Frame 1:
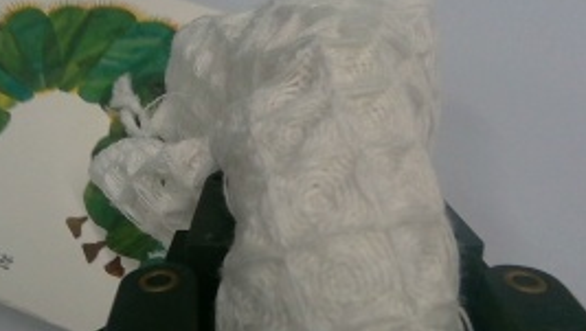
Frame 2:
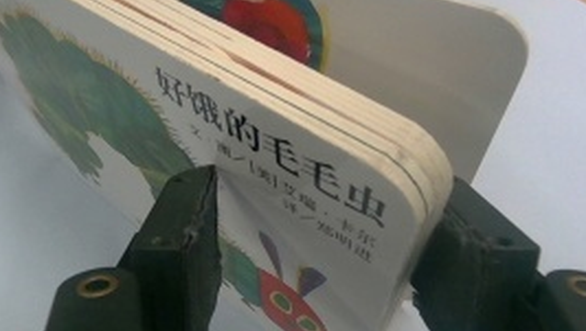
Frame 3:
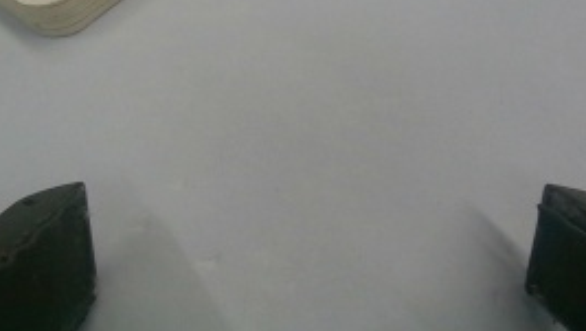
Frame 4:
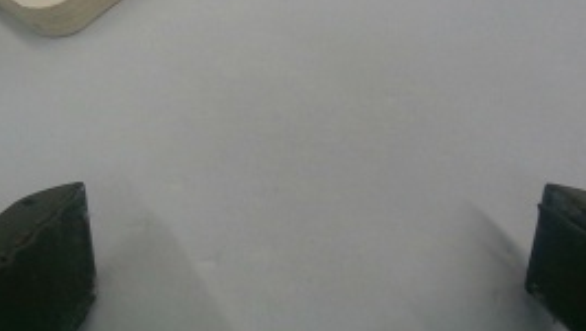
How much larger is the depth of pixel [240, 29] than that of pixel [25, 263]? It's 6.9 centimetres deeper.
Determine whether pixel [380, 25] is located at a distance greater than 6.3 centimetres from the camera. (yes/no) yes
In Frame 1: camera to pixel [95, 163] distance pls Approximately 12.8 centimetres.
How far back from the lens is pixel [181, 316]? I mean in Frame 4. 9.3 centimetres.
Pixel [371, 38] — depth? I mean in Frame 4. Its depth is about 13.1 centimetres.
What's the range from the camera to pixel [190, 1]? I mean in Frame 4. Approximately 13.5 centimetres.
